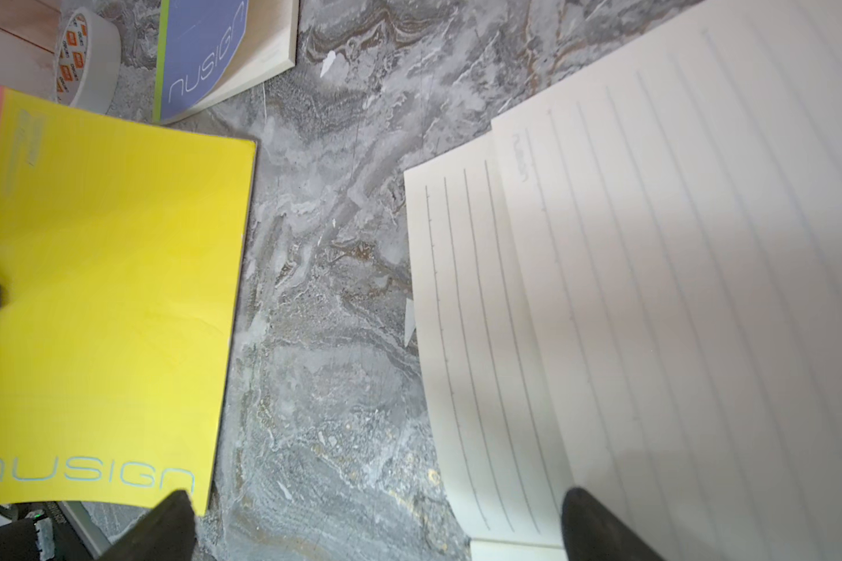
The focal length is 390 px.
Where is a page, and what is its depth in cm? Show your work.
Pixel: (492, 421)
Edge pixels: (421, 365), (535, 337)
Span in pixels = √((535 - 421)² + (365 - 337)²) = 117 px
True span ≈ 4.6 cm
Depth = focal length · true span / span in pixels = 390 · 4.6 / 117 = 15.3 cm
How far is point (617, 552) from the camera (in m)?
0.07
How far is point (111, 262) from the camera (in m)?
0.22
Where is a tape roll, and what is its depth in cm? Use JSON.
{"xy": [89, 46], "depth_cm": 34.5}
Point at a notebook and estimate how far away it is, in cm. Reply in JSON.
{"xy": [70, 394], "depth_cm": 21.2}
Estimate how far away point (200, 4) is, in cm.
26.9
